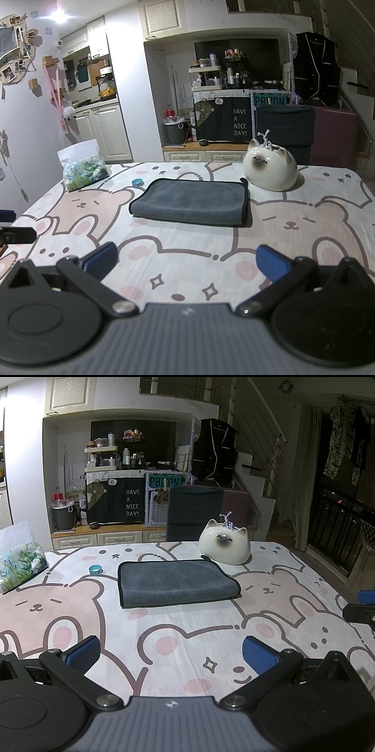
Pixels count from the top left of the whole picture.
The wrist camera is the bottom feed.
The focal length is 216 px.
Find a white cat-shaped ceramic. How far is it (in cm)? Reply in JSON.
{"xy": [225, 549], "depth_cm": 65.8}
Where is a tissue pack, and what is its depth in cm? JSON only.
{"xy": [17, 562], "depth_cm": 49.8}
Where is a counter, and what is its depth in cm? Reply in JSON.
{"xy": [178, 631], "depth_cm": 43.9}
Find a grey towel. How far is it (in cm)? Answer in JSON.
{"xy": [176, 583], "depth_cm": 55.6}
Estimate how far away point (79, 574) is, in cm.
57.4
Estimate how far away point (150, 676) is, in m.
0.350
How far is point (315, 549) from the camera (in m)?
2.637
